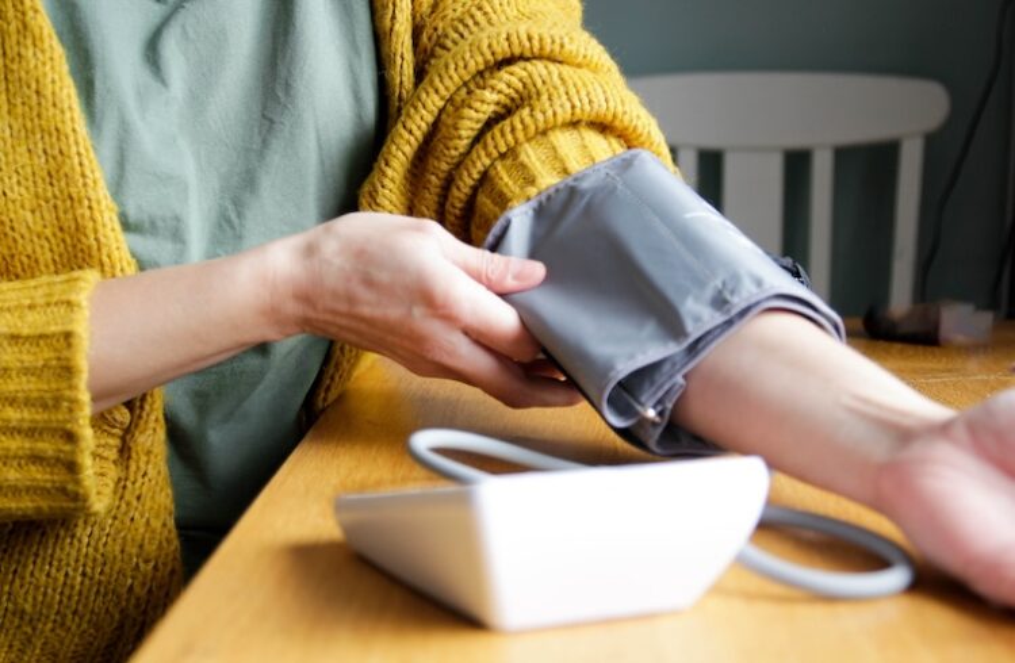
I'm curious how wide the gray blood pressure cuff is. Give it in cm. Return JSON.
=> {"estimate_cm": 13.5}
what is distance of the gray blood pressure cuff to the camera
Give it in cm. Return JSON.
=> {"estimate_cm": 100.5}
